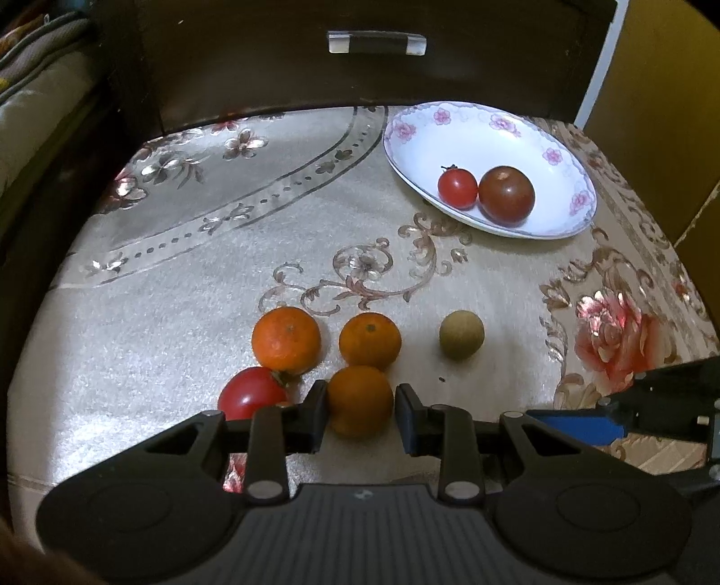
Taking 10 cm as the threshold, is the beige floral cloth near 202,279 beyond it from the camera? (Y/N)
Y

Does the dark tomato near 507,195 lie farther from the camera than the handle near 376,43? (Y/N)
N

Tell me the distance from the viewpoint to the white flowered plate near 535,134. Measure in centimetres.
25.9

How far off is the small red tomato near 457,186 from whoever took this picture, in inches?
8.4

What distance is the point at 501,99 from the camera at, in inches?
11.7

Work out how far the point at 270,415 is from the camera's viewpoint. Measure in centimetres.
9.4

